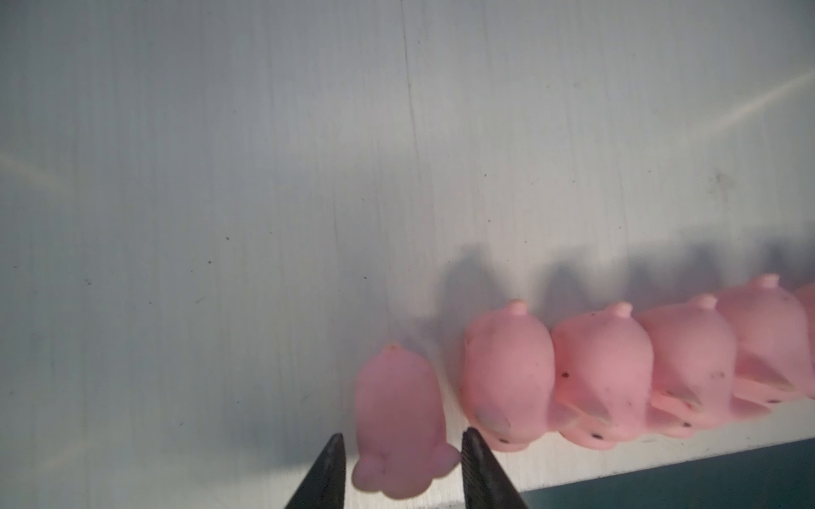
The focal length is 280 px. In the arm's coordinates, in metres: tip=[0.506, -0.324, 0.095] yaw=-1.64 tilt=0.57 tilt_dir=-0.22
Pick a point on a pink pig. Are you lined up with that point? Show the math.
Pink pig: at (408, 454)
Spot straight below the gripper: (399, 443)
Offset right in the picture: about 0.002 m
Offset up in the picture: about 0.002 m
Picture right, in the arm's axes = (cos(yaw), sin(yaw)) = (cos(-1.64), sin(-1.64)) = (-0.069, -0.998)
Picture up, in the arm's axes = (-sin(yaw), cos(yaw)) = (0.998, -0.069)
Move = offset right * picture right + offset up * picture up = 0.002 * (-0.069, -0.998) + 0.002 * (0.998, -0.069) = (0.002, -0.002) m
Goal = tip + move = (0.506, -0.324) + (0.002, -0.002) = (0.508, -0.326) m
Length of the move = sqrt(0.002^2 + (-0.002)^2) = 0.003 m
Lined up (within 0.02 m)? 0.003 < 0.02, so yes
